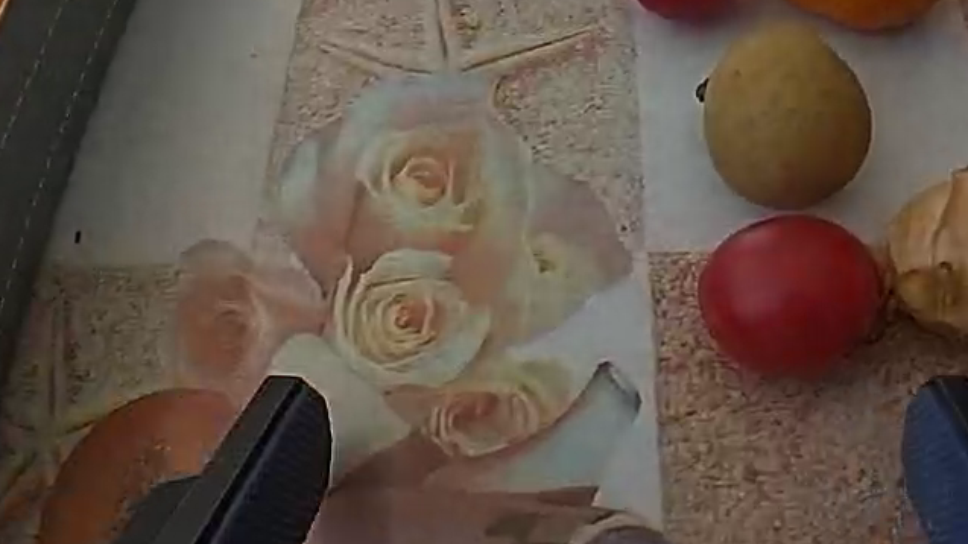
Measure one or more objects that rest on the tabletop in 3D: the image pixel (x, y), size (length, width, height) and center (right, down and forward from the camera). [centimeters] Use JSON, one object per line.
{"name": "red cherry tomato", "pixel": [784, 295], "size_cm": [2.2, 2.0, 1.9], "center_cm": [4.1, 0.6, 12.3]}

